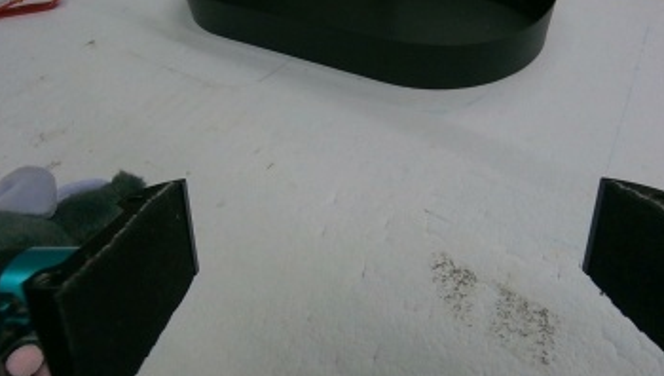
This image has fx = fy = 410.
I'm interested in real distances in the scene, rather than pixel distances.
The Euclidean distance from the spot at <410, 204> to the spot at <551, 247> measures 6.1 centimeters.
The distance between the camera and the spot at <623, 276> comes out to 7.8 centimeters.
Comparing how far the spot at <420, 69> and the spot at <606, 283> are from the camera, the nearer is the spot at <606, 283>.
Of the spot at <410, 204> and the spot at <188, 54>, the camera is closer to the spot at <410, 204>.
The depth of the spot at <551, 247> is 16.8 centimeters.
Measured in 3D, the distance from the spot at <606, 283> to the spot at <623, 276> is 0.5 centimeters.
